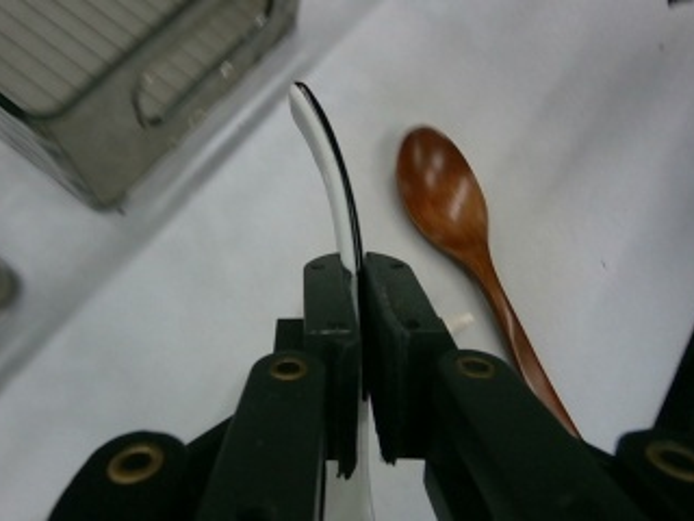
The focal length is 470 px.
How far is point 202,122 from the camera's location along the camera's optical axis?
0.749 ft

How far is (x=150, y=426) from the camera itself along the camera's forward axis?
7.36 inches

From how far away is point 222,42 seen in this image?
19.4 cm

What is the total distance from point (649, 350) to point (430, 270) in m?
0.120

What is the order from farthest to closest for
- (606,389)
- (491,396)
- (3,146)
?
(606,389), (3,146), (491,396)

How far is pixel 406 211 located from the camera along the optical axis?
0.240 metres

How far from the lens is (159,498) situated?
0.050m

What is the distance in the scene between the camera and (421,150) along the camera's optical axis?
22.8cm

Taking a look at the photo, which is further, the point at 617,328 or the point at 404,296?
the point at 617,328

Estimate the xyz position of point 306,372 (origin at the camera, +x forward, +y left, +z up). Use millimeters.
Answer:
(69, 6, -16)

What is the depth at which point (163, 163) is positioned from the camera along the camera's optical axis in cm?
21.8

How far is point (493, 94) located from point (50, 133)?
0.227 m

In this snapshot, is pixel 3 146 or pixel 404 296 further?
pixel 3 146

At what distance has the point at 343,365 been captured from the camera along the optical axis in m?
0.076

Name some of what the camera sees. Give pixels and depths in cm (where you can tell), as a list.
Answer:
- wooden spoon (467, 237): 22.9 cm
- white spoon (328, 181)

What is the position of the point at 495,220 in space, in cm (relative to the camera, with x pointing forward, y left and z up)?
(25.0, -7.6, 2.1)

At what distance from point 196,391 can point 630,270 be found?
229mm

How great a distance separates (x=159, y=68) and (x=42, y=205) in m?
0.090
